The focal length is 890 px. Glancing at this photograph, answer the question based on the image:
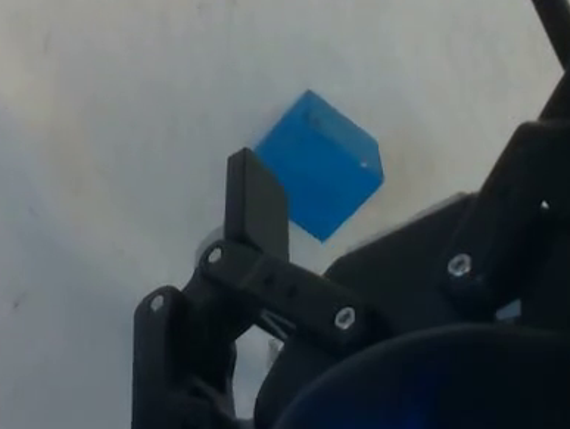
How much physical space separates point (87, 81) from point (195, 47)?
0.061m

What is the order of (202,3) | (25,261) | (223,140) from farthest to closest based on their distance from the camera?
(25,261), (223,140), (202,3)

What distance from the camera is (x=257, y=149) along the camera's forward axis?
1.554 ft

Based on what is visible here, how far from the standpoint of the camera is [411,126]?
1.587 feet

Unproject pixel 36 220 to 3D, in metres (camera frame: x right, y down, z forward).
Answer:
(-0.143, 0.003, 0.515)

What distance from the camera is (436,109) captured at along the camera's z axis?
479mm

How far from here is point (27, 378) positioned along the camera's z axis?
57.2 cm

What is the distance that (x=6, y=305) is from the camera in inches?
21.44

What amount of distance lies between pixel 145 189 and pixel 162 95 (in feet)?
0.191

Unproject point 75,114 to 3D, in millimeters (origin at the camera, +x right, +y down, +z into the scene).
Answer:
(-112, -54, 482)

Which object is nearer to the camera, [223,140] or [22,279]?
[223,140]

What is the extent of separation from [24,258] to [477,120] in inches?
10.70

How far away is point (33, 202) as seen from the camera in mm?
509

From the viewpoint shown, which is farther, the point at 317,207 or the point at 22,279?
the point at 22,279

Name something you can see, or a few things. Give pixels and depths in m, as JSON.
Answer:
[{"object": "blue cube", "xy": [318, 161], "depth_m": 0.443}]

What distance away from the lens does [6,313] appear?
548mm

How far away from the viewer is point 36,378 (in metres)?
0.572

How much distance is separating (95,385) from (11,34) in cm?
23.2
